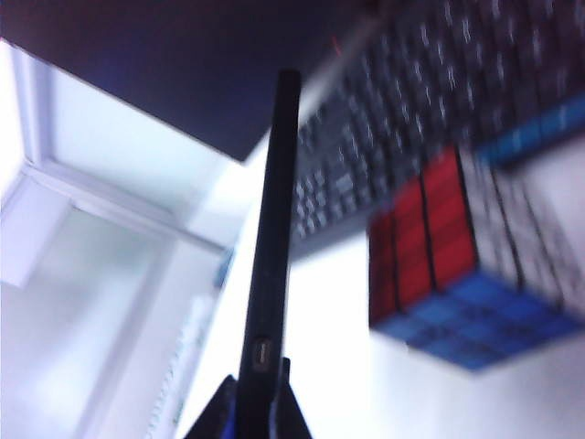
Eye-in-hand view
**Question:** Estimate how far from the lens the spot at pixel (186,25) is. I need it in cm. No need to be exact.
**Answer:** 32 centimetres.

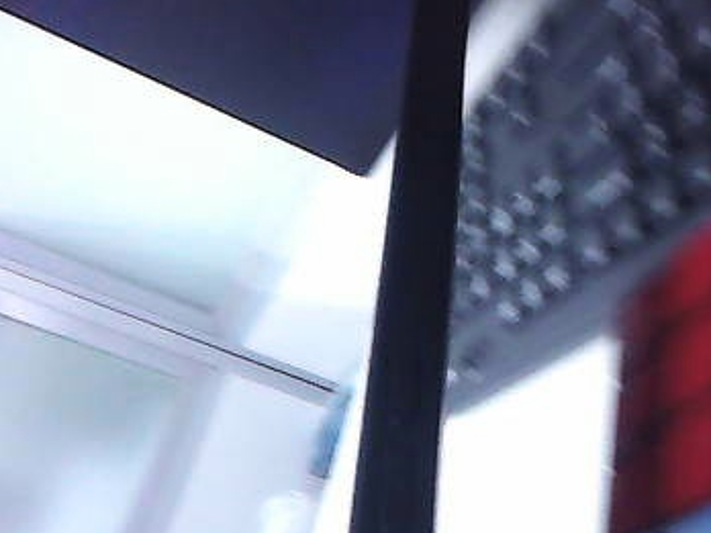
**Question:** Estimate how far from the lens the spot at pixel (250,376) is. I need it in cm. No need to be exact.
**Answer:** 86 centimetres.

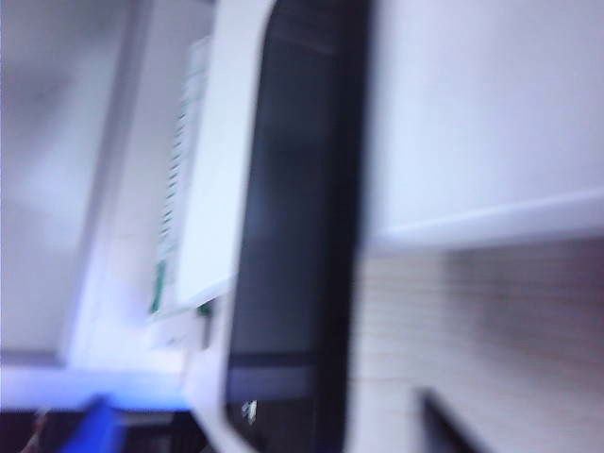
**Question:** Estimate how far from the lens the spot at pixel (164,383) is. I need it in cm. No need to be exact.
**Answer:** 60 centimetres.

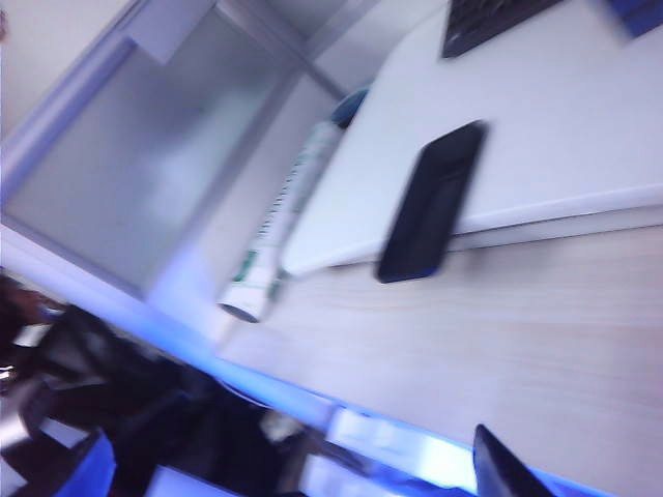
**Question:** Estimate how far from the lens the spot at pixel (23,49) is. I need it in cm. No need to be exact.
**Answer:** 78 centimetres.

